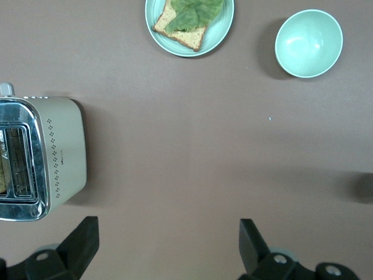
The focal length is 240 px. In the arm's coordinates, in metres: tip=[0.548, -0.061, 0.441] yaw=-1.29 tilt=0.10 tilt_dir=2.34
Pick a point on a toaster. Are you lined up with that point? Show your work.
Toaster: at (37, 157)
Going straight down, the gripper lands at: (196, 141)
Offset right in the picture ≈ -0.302 m
Offset up in the picture ≈ -0.007 m
Picture right, in the arm's axes = (cos(yaw), sin(yaw)) = (cos(-1.29), sin(-1.29)) = (0.277, -0.961)
Picture up, in the arm's axes = (-sin(yaw), cos(yaw)) = (0.961, 0.277)
Move = offset right × picture right + offset up × picture up = -0.302 × (0.277, -0.961) + (-0.007) × (0.961, 0.277) = (-0.090, 0.288) m
Target = tip + move = (0.548, -0.061) + (-0.090, 0.288) = (0.458, 0.227) m
Distance to move = √((-0.090)² + 0.288²) = 0.302 m
Lined up (within 0.02 m)? 0.302 ≥ 0.02, so no
